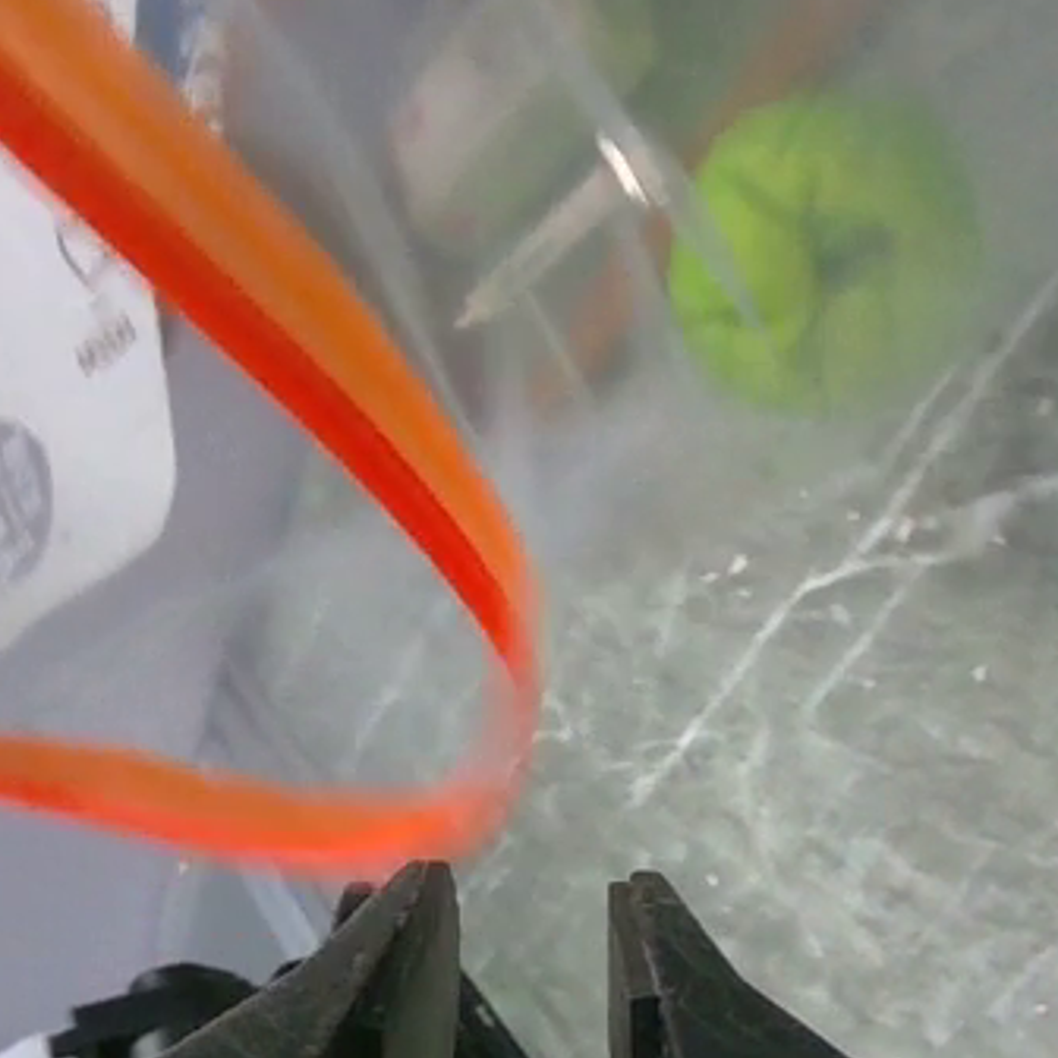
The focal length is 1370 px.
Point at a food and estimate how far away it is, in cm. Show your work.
Pixel: (820, 303)
Endpoints: (824, 96), (824, 410)
Span in pixels = 410 − 96 = 314 px
True span ≈ 9.6 cm
Distance = focal length × true span / span in pixels = 1370 × 9.6 / 314 = 41.9 cm
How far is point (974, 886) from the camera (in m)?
0.365
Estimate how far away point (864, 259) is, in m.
0.401
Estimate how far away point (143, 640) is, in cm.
73.3
